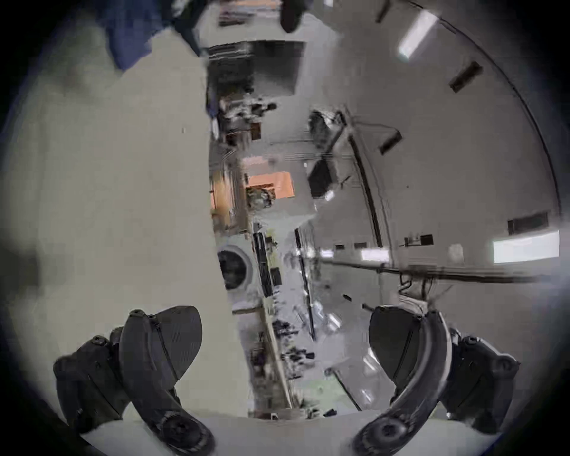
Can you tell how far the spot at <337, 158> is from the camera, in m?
6.95

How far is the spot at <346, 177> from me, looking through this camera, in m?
7.50

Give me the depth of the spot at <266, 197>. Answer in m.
1.75

